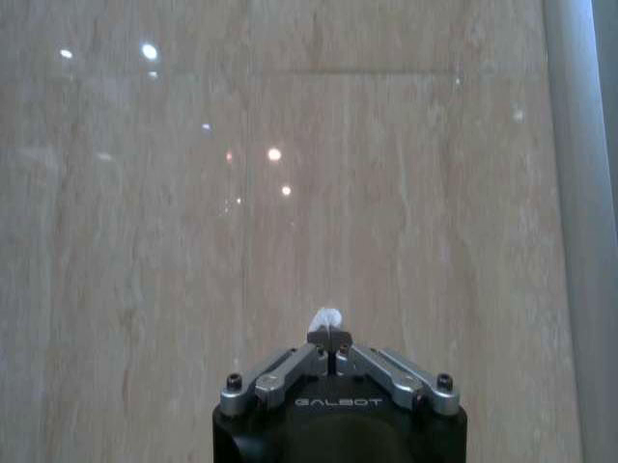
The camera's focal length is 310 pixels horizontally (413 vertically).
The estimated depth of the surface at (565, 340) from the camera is 0.244 m.
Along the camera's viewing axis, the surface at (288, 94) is 0.271 m out.
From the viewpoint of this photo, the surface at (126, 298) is 0.251 m away.
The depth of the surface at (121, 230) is 0.258 m.
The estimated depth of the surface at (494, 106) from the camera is 0.268 m.
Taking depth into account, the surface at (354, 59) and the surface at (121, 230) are 0.228 m apart.
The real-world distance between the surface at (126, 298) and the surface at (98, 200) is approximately 0.069 m.
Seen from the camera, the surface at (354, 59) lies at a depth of 0.275 m.
